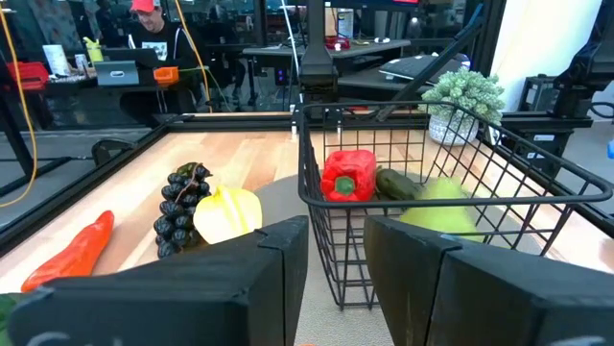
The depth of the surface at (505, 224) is 15.8 inches.
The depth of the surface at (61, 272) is 11.3 inches.
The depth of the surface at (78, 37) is 109.3 inches.
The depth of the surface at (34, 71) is 90.5 inches.
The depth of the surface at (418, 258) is 2.7 inches.
